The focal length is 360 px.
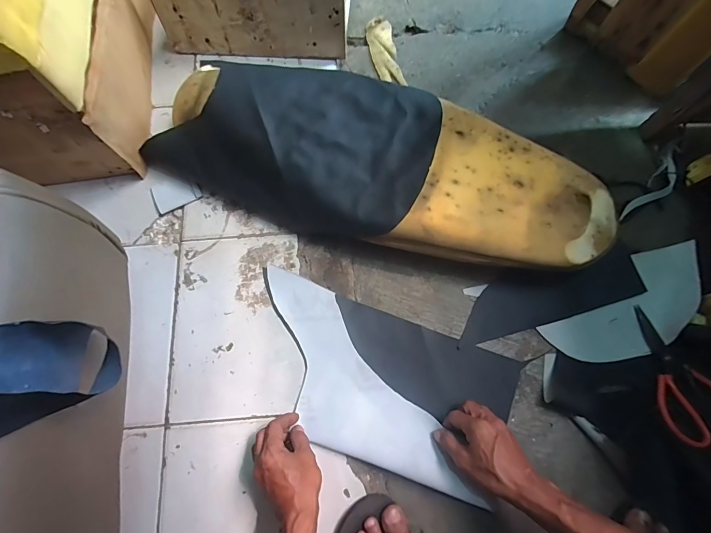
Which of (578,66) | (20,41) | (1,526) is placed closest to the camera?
(1,526)

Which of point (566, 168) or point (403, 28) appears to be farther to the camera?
point (403, 28)

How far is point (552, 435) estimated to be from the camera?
53.9cm

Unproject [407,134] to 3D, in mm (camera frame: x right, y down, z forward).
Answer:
(80, -201, 556)

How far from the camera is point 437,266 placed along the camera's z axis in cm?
62.6

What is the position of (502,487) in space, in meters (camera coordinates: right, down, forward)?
(0.171, 0.257, 0.423)

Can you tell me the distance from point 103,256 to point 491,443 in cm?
54.9

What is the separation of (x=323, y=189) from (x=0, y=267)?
0.377 m

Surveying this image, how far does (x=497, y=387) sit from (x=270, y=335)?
0.365 m

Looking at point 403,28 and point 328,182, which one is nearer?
point 328,182

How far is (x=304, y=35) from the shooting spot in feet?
2.318

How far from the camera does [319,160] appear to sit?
0.560 meters

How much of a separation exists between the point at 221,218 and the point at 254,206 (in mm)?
67

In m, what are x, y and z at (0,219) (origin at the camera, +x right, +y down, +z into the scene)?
(-0.340, -0.045, 0.348)

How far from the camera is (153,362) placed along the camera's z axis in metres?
0.572

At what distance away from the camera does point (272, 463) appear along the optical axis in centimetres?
44.9

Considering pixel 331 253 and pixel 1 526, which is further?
pixel 331 253

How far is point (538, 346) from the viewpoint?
57.7 centimetres

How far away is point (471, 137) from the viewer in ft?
1.792

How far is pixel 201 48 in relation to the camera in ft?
2.423

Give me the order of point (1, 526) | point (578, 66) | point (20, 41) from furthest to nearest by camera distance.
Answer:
1. point (578, 66)
2. point (20, 41)
3. point (1, 526)

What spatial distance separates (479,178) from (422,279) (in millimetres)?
186

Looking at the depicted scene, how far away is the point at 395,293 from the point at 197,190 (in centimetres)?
40.1
